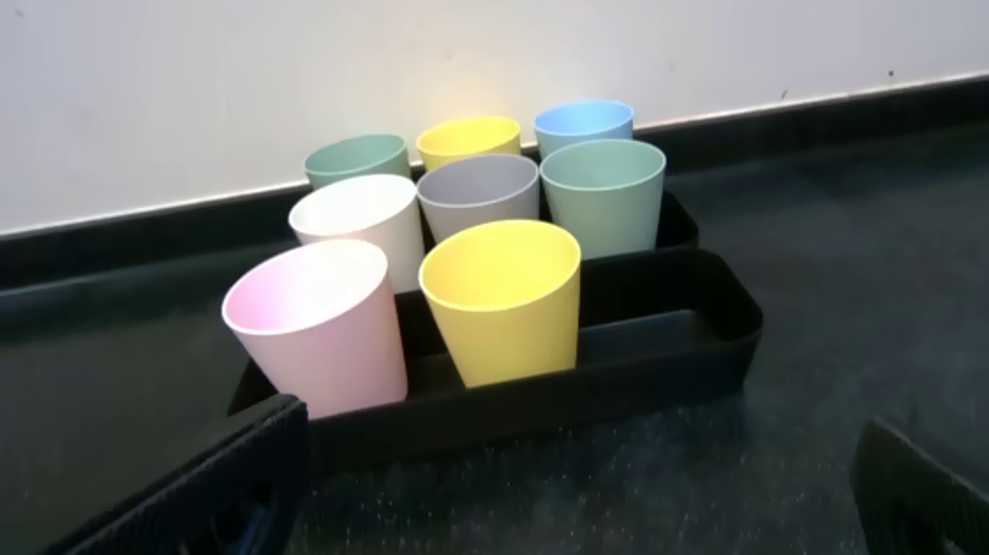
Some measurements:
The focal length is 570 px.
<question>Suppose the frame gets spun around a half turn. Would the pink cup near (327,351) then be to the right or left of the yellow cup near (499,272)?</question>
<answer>right</answer>
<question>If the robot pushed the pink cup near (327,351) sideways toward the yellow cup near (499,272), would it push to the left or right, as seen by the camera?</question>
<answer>right</answer>
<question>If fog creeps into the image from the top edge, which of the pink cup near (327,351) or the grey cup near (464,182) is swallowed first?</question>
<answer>the grey cup</answer>
